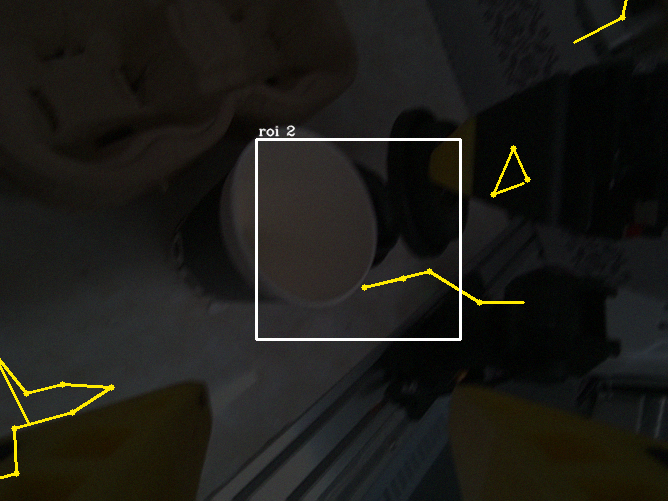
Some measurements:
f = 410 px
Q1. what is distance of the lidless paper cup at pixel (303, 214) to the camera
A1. 23.9cm.

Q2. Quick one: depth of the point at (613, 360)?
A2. 29.7cm.

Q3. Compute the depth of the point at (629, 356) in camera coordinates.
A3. 29.2cm.

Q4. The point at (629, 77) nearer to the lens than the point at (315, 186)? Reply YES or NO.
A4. YES.

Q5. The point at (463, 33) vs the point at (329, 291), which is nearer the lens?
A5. The point at (329, 291).

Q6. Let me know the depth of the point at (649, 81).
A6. 15.0cm.

